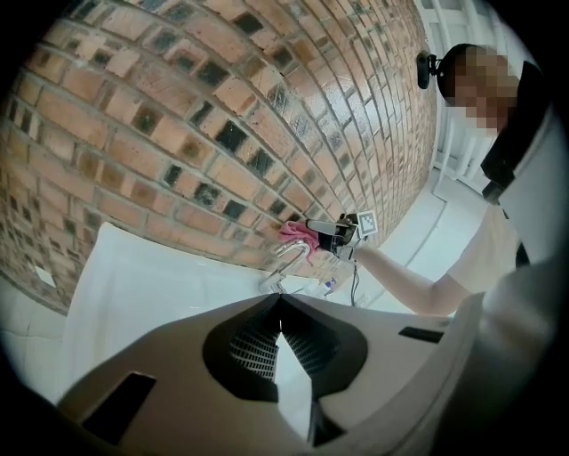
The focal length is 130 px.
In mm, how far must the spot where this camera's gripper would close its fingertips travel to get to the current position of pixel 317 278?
876

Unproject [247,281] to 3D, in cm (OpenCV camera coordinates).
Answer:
(-12.5, 19.2, 43.3)

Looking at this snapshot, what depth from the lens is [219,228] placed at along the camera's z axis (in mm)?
312

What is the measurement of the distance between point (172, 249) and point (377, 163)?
75.7cm

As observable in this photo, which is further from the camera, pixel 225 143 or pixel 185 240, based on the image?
pixel 185 240

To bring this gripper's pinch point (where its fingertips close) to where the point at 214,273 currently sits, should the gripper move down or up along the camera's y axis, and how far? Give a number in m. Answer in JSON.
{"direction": "down", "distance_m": 0.085}

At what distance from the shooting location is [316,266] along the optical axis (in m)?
0.749

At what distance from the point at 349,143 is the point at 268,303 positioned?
0.440 metres

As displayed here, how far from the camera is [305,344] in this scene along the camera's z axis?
0.239 ft

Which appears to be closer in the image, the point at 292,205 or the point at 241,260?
the point at 292,205

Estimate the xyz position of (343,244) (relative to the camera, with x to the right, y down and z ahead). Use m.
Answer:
(0.159, 0.048, 0.336)

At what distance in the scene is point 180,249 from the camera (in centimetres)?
29.1

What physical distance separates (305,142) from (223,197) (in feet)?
0.736

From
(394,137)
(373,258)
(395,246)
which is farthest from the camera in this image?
(395,246)

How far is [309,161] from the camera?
12.49 inches

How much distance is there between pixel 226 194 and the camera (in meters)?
0.272

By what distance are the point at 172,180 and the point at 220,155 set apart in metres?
0.103

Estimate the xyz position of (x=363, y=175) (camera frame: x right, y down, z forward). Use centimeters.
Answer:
(30.6, -19.4, 45.3)

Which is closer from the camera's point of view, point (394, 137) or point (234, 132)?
point (234, 132)

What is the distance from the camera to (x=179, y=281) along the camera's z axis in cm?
26.7

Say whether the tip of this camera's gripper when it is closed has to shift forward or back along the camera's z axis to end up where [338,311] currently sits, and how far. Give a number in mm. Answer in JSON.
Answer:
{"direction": "back", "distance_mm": 39}

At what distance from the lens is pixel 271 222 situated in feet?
1.247

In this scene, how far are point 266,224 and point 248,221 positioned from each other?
56 millimetres

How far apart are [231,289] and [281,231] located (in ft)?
0.786

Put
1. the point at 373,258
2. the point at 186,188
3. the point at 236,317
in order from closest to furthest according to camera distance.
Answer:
the point at 236,317
the point at 186,188
the point at 373,258

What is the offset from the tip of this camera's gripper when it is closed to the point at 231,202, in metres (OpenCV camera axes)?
(-0.126, -0.107, 0.179)

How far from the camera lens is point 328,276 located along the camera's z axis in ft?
3.290
